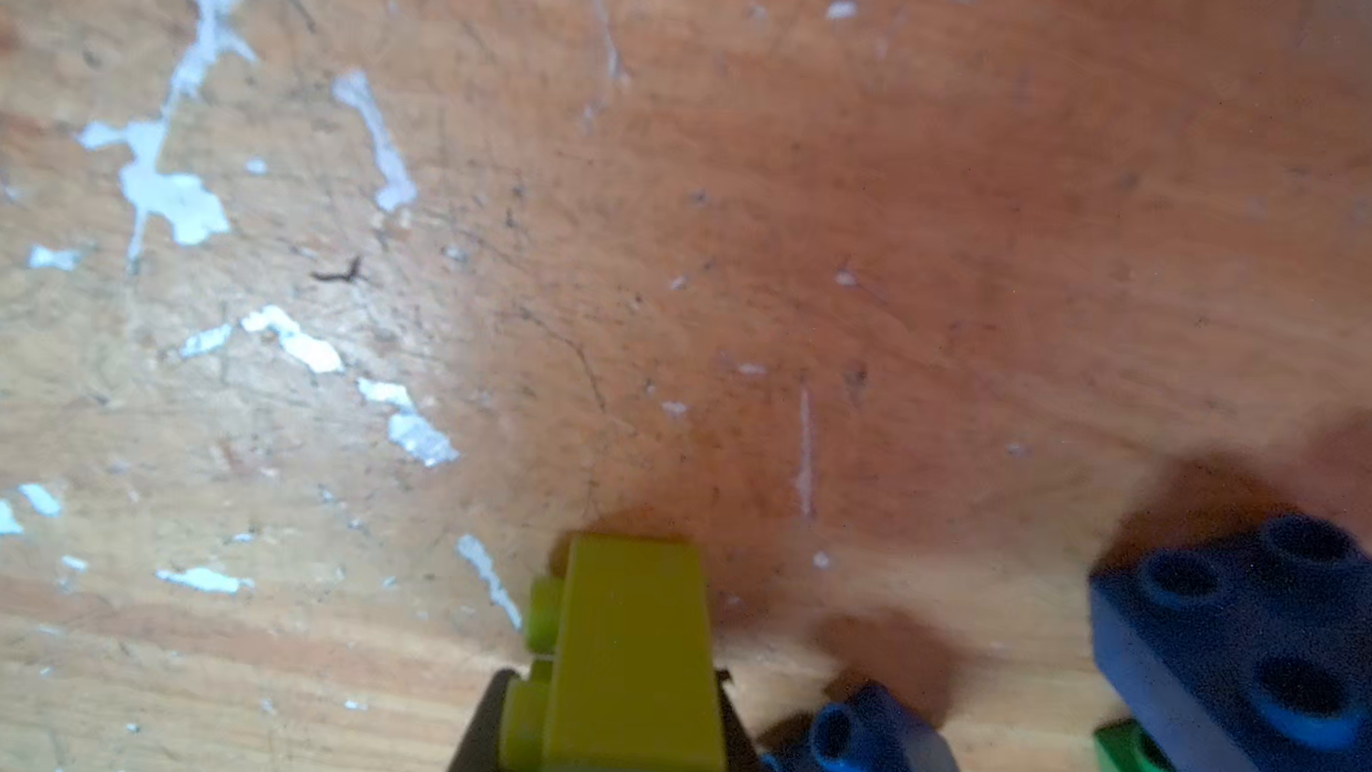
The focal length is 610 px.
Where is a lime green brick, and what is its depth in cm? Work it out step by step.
Position in the image: (626, 718)
Opposite edges: (500, 722), (721, 722)
Size in the image = 721 − 500 = 221 px
Physical size ≈ 2.7 cm
Depth = focal length × physical size ÷ size in the image = 610 × 2.7 ÷ 221 = 7.5 cm
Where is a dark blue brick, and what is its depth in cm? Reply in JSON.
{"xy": [1303, 691], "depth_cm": 7.6}
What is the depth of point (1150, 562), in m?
0.090
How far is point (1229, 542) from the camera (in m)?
0.093
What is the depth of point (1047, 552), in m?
0.096
